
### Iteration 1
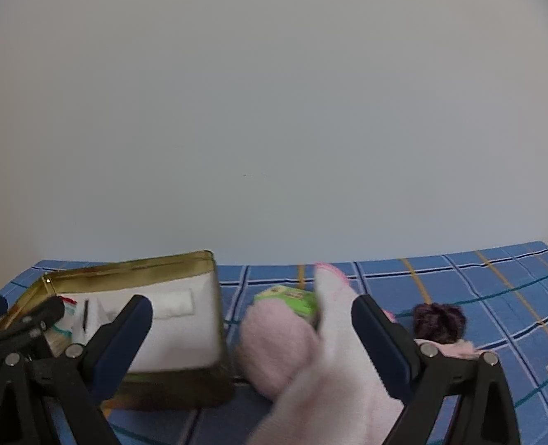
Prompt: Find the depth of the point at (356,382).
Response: 14.0 cm

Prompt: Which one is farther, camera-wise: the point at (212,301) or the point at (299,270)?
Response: the point at (299,270)

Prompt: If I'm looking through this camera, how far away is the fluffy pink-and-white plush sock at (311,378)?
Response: 14.6 cm


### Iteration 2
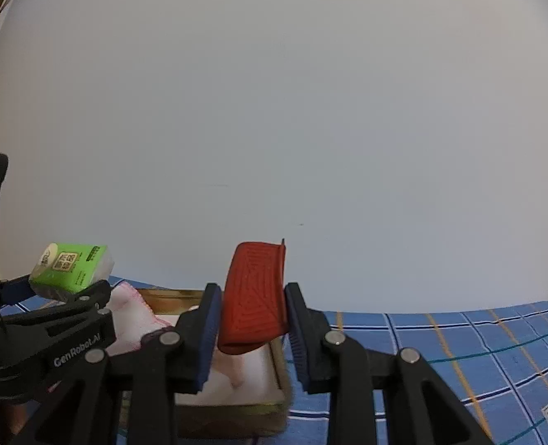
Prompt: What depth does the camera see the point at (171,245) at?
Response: 39.5 cm

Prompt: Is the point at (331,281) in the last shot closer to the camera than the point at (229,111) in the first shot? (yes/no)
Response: no

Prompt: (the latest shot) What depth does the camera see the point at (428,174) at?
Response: 30.5 cm

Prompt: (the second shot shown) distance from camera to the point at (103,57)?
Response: 33.3 cm

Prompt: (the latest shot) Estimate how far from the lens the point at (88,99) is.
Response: 36.2 cm

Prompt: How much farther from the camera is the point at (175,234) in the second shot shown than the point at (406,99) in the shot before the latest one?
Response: 12.3 cm

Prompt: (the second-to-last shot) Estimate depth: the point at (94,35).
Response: 24.2 cm

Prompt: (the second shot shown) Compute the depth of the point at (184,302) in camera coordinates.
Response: 32.2 cm

